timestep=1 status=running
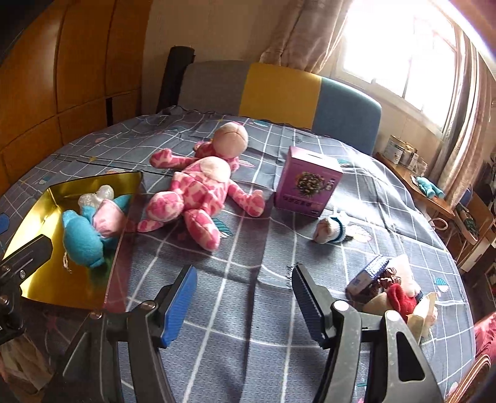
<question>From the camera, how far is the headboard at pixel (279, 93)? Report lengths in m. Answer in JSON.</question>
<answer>{"estimate_m": 0.794}</answer>
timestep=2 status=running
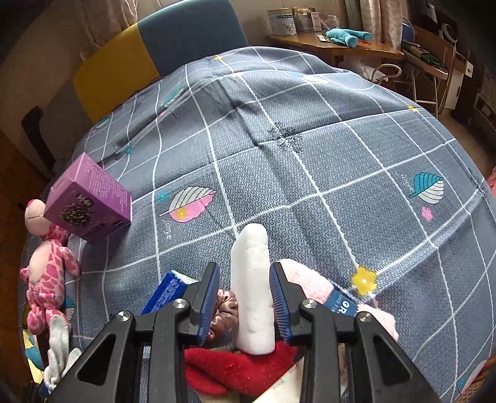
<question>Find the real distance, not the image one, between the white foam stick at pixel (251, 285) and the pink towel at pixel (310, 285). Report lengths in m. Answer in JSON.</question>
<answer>{"estimate_m": 0.043}</answer>
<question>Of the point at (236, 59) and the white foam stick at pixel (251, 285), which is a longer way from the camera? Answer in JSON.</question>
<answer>{"estimate": "point at (236, 59)"}</answer>
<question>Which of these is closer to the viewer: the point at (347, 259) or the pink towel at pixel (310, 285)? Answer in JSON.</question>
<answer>{"estimate": "pink towel at pixel (310, 285)"}</answer>
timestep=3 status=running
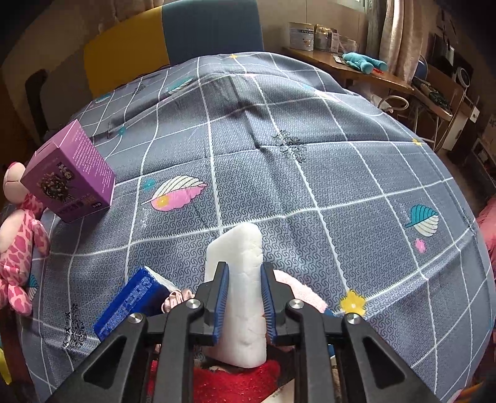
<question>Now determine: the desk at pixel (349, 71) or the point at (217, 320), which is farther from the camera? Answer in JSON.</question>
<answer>{"estimate": "desk at pixel (349, 71)"}</answer>
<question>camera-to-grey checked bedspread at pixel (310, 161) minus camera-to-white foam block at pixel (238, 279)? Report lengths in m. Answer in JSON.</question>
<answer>{"estimate_m": 0.114}</answer>
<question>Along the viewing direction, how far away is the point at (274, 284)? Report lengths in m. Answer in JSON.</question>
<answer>{"estimate_m": 0.095}</answer>
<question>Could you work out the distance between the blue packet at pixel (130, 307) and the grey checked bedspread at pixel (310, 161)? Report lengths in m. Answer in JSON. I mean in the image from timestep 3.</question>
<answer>{"estimate_m": 0.243}</answer>
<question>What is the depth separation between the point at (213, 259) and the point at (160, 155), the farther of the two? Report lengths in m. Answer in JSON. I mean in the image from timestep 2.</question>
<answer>{"estimate_m": 0.122}</answer>
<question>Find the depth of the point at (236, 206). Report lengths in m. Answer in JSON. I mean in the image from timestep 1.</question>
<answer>{"estimate_m": 0.367}</answer>
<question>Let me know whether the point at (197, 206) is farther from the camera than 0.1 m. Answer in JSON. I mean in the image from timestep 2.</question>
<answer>{"estimate": true}</answer>
